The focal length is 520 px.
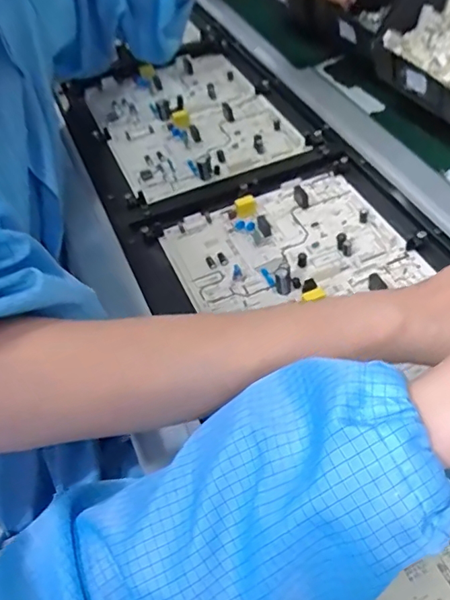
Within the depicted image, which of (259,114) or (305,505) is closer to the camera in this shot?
(305,505)

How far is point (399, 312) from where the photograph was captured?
0.283m

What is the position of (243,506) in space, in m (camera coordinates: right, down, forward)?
(0.008, 0.090, 0.217)

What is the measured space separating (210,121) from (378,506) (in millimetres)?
572

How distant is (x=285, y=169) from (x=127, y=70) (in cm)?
31.3

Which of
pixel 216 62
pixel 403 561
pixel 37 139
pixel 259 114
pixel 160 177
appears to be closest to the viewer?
pixel 403 561

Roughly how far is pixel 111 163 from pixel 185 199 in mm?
107

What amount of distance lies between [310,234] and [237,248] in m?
0.070

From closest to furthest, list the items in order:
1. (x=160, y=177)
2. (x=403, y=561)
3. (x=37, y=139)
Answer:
1. (x=403, y=561)
2. (x=37, y=139)
3. (x=160, y=177)

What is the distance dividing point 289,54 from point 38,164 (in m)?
0.455

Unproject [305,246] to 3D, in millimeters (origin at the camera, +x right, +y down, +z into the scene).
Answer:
(77, -48, 491)

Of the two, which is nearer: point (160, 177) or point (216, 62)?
point (160, 177)

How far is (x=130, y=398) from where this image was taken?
26.3 centimetres

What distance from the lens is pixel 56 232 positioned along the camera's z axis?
1.657ft

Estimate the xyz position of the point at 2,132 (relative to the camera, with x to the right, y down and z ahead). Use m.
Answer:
(-0.146, -0.109, 0.398)

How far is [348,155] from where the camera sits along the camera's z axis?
0.565 metres

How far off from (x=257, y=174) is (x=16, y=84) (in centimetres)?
23.9

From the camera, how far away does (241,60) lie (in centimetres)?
78.1

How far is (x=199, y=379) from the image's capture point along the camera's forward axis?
0.873 feet

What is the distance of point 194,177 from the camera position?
58.8 centimetres

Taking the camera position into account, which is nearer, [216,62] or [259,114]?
[259,114]

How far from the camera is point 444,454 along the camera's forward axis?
7.09 inches

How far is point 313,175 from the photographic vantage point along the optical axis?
56.3 centimetres
